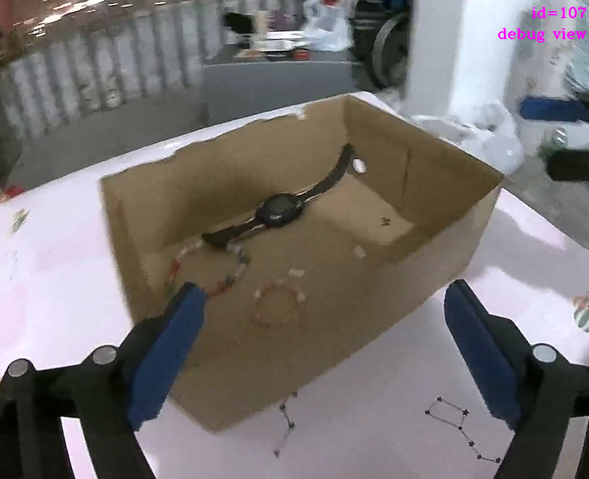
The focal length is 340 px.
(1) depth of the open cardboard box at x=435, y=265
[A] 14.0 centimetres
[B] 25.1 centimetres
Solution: [B] 25.1 centimetres
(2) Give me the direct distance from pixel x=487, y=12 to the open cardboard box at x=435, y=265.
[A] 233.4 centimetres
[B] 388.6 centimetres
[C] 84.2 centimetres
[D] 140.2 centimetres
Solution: [D] 140.2 centimetres
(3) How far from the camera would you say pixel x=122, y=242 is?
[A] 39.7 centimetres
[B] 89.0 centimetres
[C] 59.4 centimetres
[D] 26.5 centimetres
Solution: [D] 26.5 centimetres
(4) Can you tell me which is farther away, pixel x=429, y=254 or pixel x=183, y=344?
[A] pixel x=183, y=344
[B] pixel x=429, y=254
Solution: [B] pixel x=429, y=254
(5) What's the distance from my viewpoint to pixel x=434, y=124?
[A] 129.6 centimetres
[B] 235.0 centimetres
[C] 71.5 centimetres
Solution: [A] 129.6 centimetres
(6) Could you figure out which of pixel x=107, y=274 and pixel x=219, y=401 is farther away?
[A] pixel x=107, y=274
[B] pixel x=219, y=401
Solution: [A] pixel x=107, y=274
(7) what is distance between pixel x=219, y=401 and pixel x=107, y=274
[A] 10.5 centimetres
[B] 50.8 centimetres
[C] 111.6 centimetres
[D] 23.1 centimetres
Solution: [D] 23.1 centimetres
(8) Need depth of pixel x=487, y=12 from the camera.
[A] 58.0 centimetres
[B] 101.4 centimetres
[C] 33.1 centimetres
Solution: [B] 101.4 centimetres
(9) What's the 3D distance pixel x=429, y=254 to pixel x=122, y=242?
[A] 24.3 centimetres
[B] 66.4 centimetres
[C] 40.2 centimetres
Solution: [A] 24.3 centimetres
